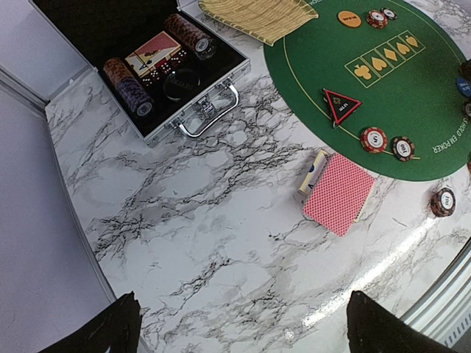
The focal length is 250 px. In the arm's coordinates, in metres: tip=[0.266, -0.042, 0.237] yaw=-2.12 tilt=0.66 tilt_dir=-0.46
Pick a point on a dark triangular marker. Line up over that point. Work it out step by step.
Dark triangular marker: pixel (342, 106)
Where the gripper would land: (255, 261)
Offset right in the image ≈ 0.140 m
Offset up in the image ≈ 0.218 m
Image right, in the arm's axes = (cos(yaw), sin(yaw)) = (cos(-2.12), sin(-2.12)) = (-0.522, -0.853)
Image up, in the arm's axes = (-sin(yaw), cos(yaw)) = (0.853, -0.522)
Move = offset right * image right + offset up * image up = 0.140 * (-0.522, -0.853) + 0.218 * (0.853, -0.522) = (0.113, -0.233) m
New position = tip + move = (0.266, -0.042) + (0.113, -0.233) = (0.379, -0.275) m
Distance to move = sqrt(0.113^2 + (-0.233)^2) = 0.259 m
Lined up already (within 0.02 m)? 0.259 >= 0.02, so no
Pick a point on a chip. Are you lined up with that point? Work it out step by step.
Chip: pixel (402, 146)
Where the gripper would land: (255, 261)
Offset right in the image ≈ 0.236 m
Offset up in the image ≈ 0.154 m
Image right, in the arm's axes = (cos(yaw), sin(yaw)) = (cos(-2.12), sin(-2.12)) = (-0.522, -0.853)
Image up, in the arm's axes = (-sin(yaw), cos(yaw)) = (0.853, -0.522)
Move = offset right * image right + offset up * image up = 0.236 * (-0.522, -0.853) + 0.154 * (0.853, -0.522) = (0.008, -0.282) m
New position = tip + move = (0.266, -0.042) + (0.008, -0.282) = (0.274, -0.324) m
Distance to move = sqrt(0.008^2 + (-0.282)^2) = 0.282 m
Lined up (within 0.02 m)? 0.282 >= 0.02, so no
